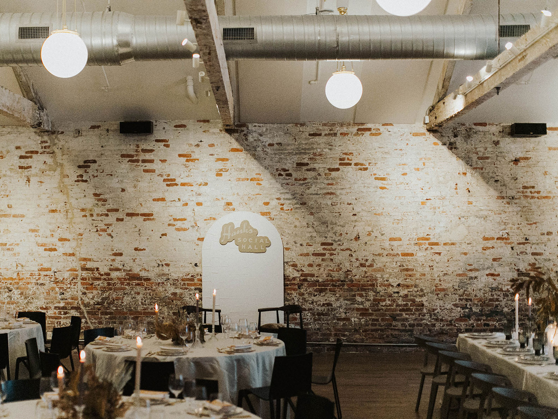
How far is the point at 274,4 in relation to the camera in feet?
19.2

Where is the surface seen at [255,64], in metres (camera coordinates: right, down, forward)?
(-0.32, -1.95, 6.58)

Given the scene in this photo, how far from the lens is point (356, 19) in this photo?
4.89 metres

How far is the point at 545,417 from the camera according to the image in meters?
2.64

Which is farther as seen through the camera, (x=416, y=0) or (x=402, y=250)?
(x=402, y=250)

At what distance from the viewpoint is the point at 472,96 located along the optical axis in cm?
597

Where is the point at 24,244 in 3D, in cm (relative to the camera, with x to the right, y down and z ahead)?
(-383, 52, 740)

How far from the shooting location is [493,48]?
501 centimetres

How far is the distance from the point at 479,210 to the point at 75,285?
6203mm

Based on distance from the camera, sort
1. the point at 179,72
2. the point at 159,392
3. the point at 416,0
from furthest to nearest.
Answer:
1. the point at 179,72
2. the point at 159,392
3. the point at 416,0

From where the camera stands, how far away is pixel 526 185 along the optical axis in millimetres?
7460

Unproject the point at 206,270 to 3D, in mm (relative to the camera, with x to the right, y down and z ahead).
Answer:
(-1084, 910, 7329)

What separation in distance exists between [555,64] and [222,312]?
579 cm

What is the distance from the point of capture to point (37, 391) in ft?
9.75

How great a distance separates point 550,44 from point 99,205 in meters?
6.14

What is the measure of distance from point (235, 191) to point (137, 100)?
1.95 m

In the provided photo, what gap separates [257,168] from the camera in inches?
294

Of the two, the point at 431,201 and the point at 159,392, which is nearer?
the point at 159,392

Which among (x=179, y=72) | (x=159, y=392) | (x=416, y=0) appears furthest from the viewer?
(x=179, y=72)

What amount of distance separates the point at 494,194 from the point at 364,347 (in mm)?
3035

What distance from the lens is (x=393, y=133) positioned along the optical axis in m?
7.50

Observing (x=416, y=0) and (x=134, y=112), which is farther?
(x=134, y=112)

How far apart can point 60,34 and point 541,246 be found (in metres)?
6.99
